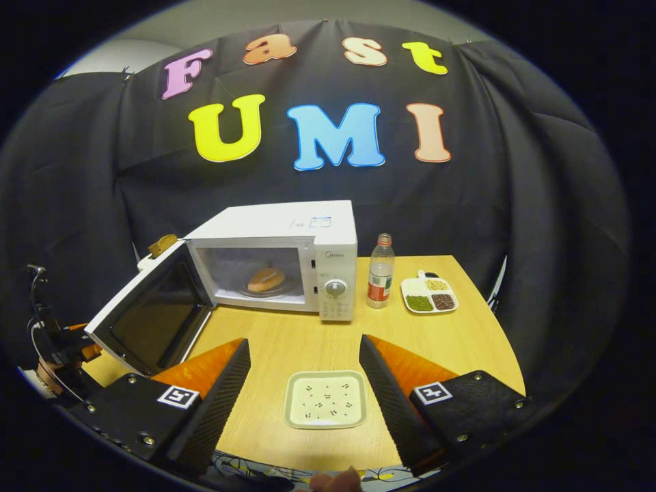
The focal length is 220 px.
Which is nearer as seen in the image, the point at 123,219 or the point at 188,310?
the point at 188,310

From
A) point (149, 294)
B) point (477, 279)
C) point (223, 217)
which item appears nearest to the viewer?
point (149, 294)

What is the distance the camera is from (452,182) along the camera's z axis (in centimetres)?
72.2

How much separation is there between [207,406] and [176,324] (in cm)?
48.2

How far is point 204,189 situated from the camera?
0.744 meters

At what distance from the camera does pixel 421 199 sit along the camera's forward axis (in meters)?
0.752

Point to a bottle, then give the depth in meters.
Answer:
[380,280], 0.517 meters

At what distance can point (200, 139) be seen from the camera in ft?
2.155

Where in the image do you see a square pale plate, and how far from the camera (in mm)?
(326, 400), 318 mm

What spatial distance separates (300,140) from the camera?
2.257 ft

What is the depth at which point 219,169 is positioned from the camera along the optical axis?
716mm

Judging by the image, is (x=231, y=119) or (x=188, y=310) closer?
(x=188, y=310)

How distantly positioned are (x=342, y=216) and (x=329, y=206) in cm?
10.2

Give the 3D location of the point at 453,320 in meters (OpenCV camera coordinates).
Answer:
(0.339, 0.218, 0.483)

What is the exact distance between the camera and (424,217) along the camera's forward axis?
2.540 ft

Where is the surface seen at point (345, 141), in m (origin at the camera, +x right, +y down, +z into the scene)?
(0.071, -0.415, 0.689)

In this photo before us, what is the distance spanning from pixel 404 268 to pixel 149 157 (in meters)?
1.180

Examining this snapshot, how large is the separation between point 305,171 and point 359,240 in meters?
0.351

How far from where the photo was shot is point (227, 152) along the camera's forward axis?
0.691 meters

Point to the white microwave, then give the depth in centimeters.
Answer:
(280,263), 64.7 centimeters
